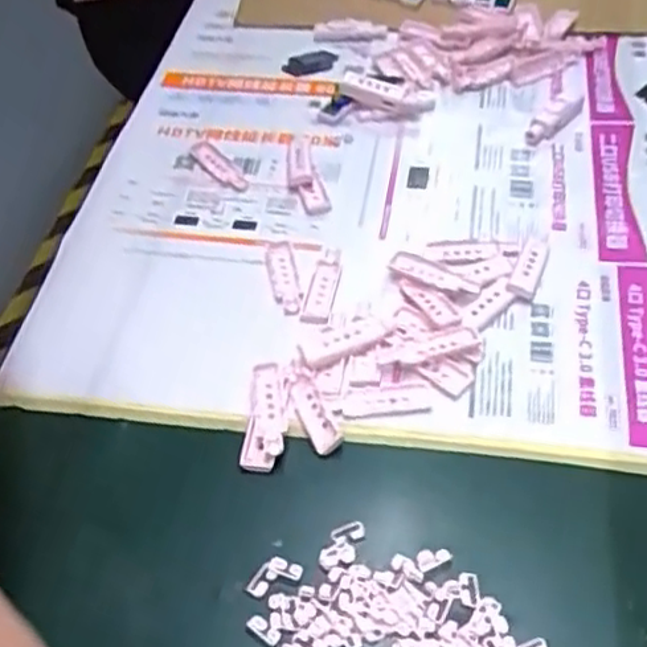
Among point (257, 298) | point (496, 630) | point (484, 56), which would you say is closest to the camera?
point (496, 630)

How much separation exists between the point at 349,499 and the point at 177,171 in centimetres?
27.2

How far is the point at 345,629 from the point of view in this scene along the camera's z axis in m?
0.338

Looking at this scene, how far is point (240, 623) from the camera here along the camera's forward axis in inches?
13.55

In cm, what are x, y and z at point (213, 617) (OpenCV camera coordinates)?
(-4.6, 12.4, 34.6)

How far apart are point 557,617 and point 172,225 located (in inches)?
12.51

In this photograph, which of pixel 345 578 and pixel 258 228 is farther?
pixel 258 228

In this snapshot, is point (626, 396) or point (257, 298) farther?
point (257, 298)

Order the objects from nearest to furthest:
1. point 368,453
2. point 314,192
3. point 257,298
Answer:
1. point 368,453
2. point 257,298
3. point 314,192

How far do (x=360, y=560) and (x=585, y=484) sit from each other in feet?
0.367

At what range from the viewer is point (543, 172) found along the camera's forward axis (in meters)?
0.529

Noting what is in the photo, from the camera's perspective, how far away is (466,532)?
1.189ft

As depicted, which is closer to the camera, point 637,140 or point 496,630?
point 496,630

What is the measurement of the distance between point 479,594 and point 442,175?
28.3 cm

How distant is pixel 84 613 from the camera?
1.135ft

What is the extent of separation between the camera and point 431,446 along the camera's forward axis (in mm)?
400

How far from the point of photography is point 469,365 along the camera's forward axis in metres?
0.421

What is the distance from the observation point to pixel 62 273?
53.8 cm

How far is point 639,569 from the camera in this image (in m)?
0.346

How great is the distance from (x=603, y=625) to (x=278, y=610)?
5.37 inches

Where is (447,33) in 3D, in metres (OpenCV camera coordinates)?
(0.098, -0.227, 0.648)

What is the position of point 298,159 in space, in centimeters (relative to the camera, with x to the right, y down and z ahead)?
(-1.6, -10.6, 53.6)

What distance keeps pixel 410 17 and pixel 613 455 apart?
435 millimetres
